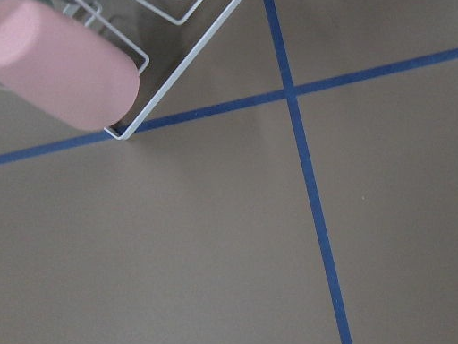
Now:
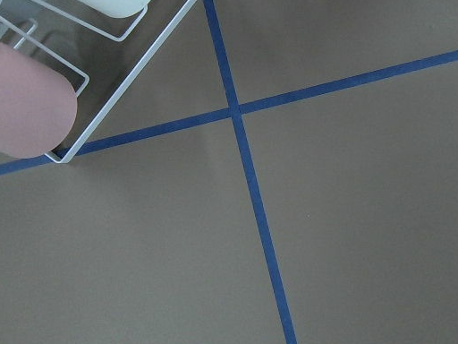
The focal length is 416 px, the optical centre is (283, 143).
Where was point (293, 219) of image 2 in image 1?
[347, 203]
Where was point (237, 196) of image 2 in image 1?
[290, 178]
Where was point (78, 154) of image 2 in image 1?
[137, 131]
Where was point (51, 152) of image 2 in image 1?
[111, 128]
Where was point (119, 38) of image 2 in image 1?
[178, 22]
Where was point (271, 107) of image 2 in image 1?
[326, 89]
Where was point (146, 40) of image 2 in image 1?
[205, 22]
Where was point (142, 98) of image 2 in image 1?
[199, 79]
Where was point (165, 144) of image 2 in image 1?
[220, 124]
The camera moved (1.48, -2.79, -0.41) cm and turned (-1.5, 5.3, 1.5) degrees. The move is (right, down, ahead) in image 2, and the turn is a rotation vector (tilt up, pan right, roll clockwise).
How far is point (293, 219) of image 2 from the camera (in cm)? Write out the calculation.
In image 1: (347, 203)
Lens distortion: small
Corrected for the turn = (347, 203) rotated by (1.5, -5.3, -1.5) degrees = (309, 190)
Disparity in y = 190 - 219 = -29 px
Pixels from centre = 190 - 143 = 47 px
Depth = (focal length * move down - pixels from centre * move ahead) / disparity = (416 * (-2.79) - 47 * (-0.41)) / (-29) = (-1160.64 - (-19.27)) / (-29) = -1141.37 / (-29) = 39.4 cm
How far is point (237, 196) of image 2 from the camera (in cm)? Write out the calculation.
In image 1: (290, 178)
Lens distortion: small
Corrected for the turn = (290, 178) rotated by (1.5, -5.3, -1.5) degrees = (252, 167)
Disparity in y = 167 - 196 = -29 px
Pixels from centre = 167 - 143 = 24 px
Depth = (focal length * move down - pixels from centre * move ahead) / disparity = (416 * (-2.79) - 24 * (-0.41)) / (-29) = (-1160.64 - (-9.84)) / (-29) = -1150.8 / (-29) = 39.7 cm
